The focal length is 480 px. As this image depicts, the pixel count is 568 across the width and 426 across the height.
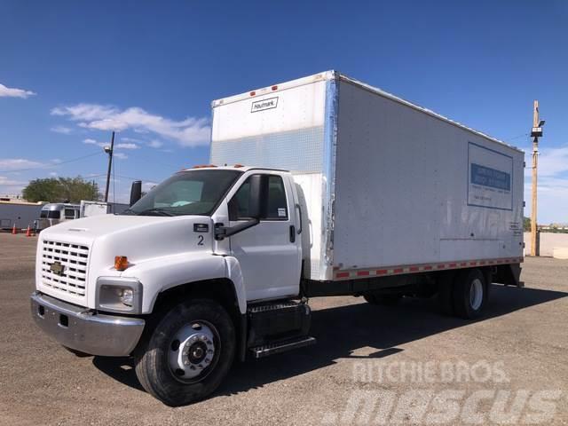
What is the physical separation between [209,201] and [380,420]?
2.75 meters

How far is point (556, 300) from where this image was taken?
12234mm

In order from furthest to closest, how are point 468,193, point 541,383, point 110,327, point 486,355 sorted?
1. point 468,193
2. point 486,355
3. point 541,383
4. point 110,327

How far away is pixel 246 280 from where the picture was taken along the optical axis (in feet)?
17.3

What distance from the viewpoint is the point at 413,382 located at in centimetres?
549

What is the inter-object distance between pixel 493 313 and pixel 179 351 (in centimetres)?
786

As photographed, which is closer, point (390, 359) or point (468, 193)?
point (390, 359)

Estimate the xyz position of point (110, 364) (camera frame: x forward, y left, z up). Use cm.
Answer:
(559, 202, -176)

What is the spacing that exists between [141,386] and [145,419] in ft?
2.71

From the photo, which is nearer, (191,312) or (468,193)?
(191,312)

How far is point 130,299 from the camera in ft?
13.8

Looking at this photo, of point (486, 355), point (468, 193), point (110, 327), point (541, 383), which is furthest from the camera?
point (468, 193)

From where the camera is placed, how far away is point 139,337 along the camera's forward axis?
4.24m

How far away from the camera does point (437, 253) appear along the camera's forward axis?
8078 millimetres

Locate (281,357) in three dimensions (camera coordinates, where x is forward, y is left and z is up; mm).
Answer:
(6324, 29, -1895)

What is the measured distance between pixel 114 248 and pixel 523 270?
19.3 m

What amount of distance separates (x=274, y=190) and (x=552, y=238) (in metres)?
31.0

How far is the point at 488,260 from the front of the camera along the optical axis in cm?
966

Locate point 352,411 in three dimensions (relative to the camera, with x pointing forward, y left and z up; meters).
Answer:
(4.60, -0.66, -1.89)

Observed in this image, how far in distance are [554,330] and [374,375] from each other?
476 centimetres

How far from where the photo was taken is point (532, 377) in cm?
581

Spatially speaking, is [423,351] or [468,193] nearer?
[423,351]

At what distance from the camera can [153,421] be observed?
4172mm
